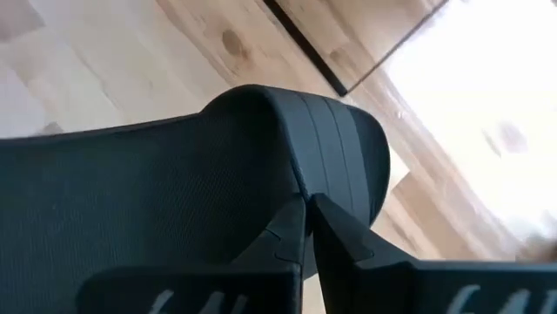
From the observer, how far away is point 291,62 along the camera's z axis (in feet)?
0.899

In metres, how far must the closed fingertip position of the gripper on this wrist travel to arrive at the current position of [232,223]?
0.049

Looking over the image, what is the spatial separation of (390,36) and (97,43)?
0.949 feet

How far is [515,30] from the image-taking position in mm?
375

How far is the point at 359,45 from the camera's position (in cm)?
30.0

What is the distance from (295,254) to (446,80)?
1.120ft

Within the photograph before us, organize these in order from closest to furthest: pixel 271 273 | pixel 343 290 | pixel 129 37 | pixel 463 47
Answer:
pixel 271 273, pixel 343 290, pixel 129 37, pixel 463 47

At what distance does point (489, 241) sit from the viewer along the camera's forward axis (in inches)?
11.81

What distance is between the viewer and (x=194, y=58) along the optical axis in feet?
0.813

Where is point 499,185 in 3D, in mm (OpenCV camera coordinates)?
(247, 33, 318)

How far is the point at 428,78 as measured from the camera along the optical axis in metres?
0.318

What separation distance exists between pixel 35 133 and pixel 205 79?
13.2cm

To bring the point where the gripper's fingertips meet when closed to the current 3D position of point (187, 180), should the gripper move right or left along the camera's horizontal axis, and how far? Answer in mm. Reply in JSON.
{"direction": "left", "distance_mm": 59}

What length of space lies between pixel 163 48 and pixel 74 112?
3.43 inches

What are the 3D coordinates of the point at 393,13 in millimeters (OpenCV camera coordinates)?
(127, -165, 323)

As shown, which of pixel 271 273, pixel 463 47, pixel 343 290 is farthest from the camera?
pixel 463 47

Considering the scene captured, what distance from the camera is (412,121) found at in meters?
0.301

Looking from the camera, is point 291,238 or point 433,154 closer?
point 291,238

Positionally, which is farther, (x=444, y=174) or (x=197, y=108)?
(x=444, y=174)

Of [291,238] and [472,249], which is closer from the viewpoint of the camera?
[291,238]

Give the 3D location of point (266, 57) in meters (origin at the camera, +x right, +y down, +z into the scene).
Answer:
(-0.016, -0.095, 0.268)

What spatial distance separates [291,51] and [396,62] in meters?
0.122

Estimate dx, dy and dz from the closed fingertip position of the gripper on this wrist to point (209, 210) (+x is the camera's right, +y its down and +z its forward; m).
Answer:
(-0.048, 0.008, 0.030)

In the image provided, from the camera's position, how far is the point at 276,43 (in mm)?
273

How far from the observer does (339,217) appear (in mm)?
83

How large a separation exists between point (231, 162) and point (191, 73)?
0.138 meters

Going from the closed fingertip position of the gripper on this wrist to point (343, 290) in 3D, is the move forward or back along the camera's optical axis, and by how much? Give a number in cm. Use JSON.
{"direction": "back", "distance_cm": 4.4}
